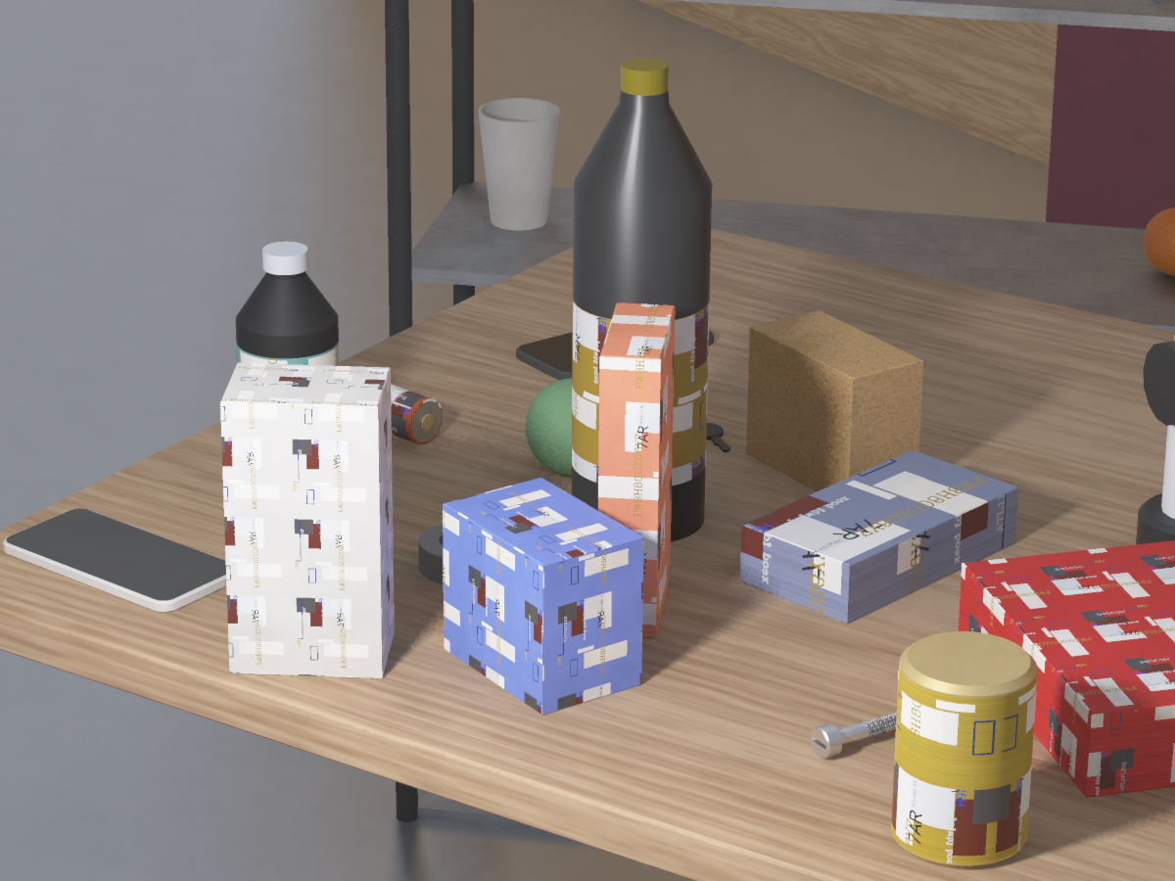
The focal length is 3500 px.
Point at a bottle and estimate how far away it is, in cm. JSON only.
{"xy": [644, 263], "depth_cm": 220.1}
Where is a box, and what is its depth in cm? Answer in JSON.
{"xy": [308, 520], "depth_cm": 205.6}
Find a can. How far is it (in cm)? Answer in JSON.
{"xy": [963, 749], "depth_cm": 185.8}
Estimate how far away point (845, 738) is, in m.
2.006
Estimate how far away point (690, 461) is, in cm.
226.9
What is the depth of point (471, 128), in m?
3.450
